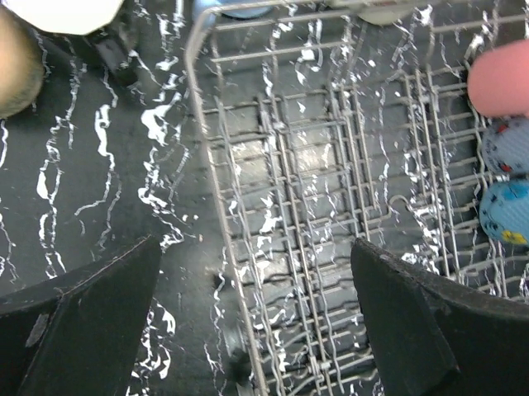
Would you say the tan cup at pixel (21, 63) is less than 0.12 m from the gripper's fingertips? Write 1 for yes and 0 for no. 0
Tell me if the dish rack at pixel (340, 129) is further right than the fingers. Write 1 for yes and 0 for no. 1
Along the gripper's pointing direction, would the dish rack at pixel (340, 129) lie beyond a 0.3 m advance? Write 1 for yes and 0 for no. 0
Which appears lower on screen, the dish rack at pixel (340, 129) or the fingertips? the fingertips
